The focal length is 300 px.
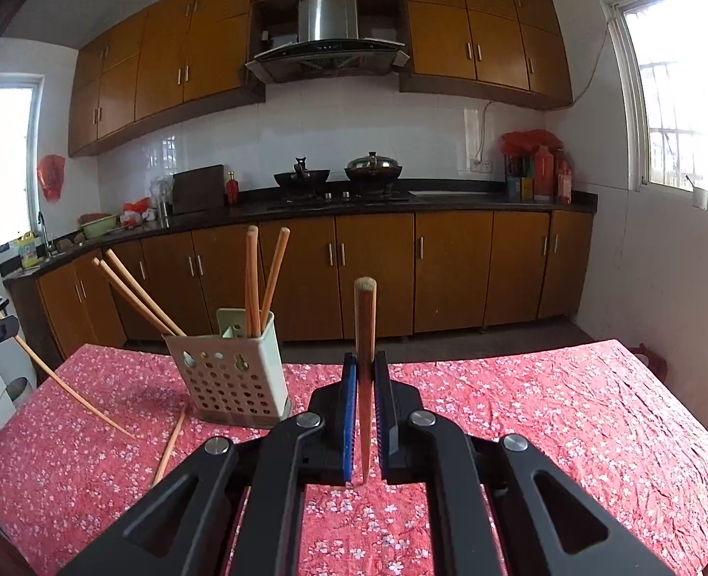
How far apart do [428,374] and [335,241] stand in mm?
1070

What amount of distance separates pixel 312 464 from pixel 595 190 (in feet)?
6.728

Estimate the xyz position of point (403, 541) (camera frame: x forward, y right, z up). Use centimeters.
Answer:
(19.8, 4.3, -23.5)

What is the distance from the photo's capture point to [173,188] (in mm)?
1761

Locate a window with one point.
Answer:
(674, 118)

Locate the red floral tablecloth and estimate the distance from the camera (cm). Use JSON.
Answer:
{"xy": [534, 407], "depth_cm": 34.0}

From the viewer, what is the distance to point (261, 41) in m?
1.366

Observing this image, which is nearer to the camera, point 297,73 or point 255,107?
point 297,73

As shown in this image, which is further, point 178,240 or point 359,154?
point 359,154

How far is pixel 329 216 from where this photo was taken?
1.382 meters

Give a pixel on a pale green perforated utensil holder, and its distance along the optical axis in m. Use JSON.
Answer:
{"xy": [231, 364], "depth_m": 0.304}

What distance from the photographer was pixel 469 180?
184.5cm

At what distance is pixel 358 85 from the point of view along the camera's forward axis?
162.3 centimetres

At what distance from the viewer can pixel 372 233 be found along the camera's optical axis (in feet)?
4.638

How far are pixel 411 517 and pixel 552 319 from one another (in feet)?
6.508

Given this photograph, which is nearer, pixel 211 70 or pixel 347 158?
pixel 211 70

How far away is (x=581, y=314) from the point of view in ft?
5.103

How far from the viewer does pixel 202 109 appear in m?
1.505

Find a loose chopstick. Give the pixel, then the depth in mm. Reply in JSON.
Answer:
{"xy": [171, 448], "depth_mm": 294}

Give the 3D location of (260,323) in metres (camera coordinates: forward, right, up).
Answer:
(0.289, -0.095, -0.036)

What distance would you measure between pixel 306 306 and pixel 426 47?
1.606 m
